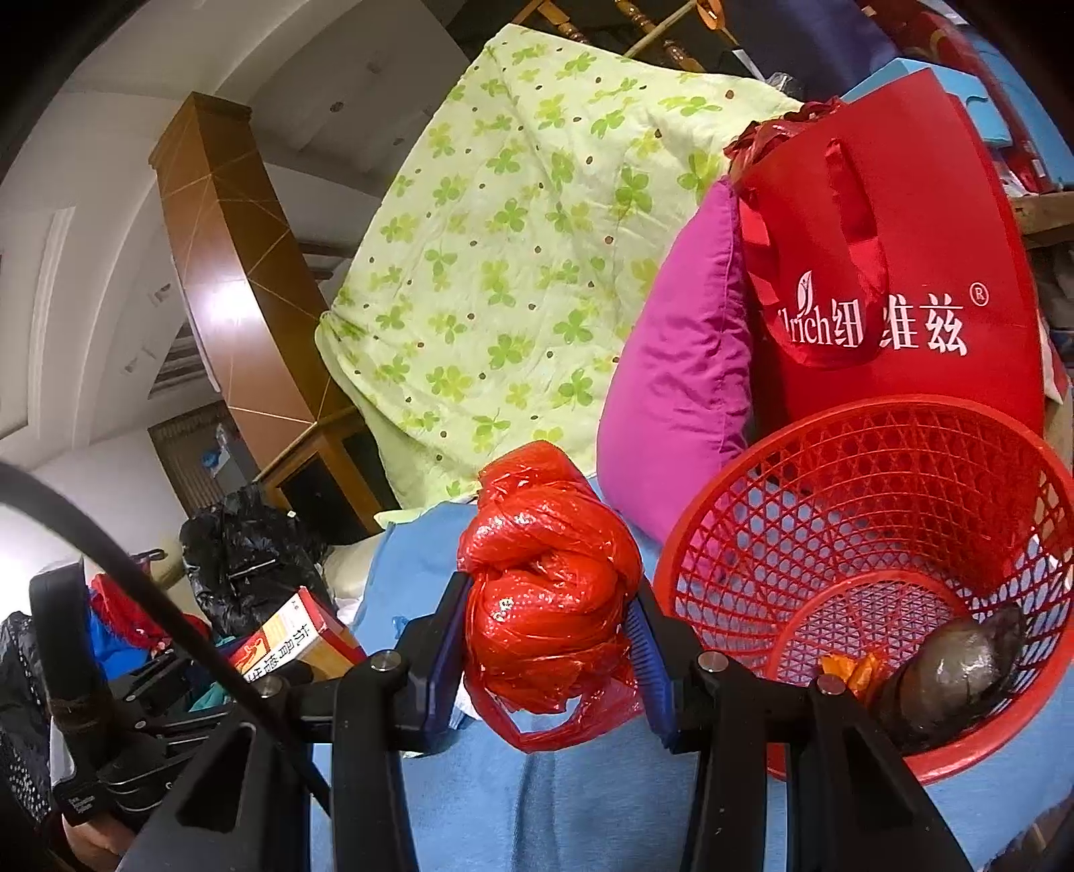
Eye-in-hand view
In image coordinates, is the orange scrap located right or left of the knotted red plastic bag seen at column 548, row 591? Answer: right
In terms of width, is the knotted red plastic bag seen at column 548, row 591 larger than 2 centimeters? Reply YES or NO. Answer: YES
hey, quick one: if someone slid the orange scrap over to the knotted red plastic bag seen at column 548, row 591, would it be getting closer to the camera or farther from it? Answer: closer
